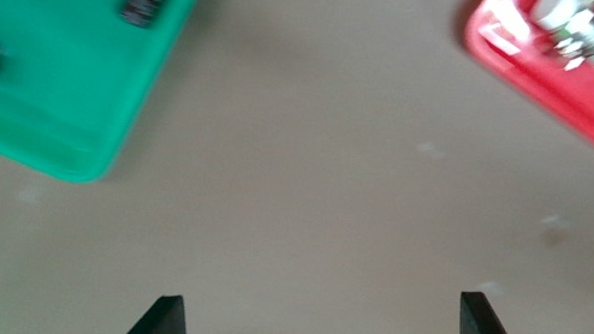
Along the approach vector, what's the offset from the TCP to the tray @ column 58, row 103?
32.2 cm
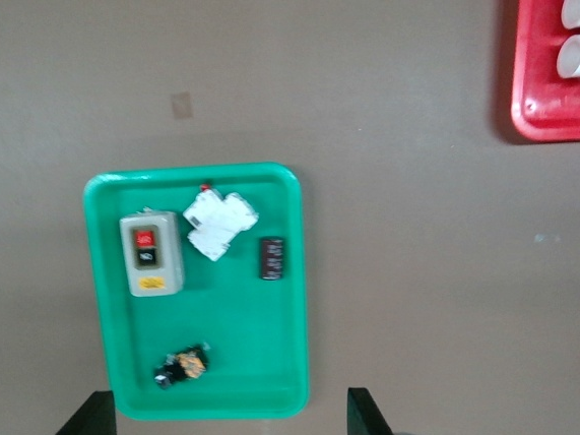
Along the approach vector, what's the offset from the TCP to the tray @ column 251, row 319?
35.5 cm
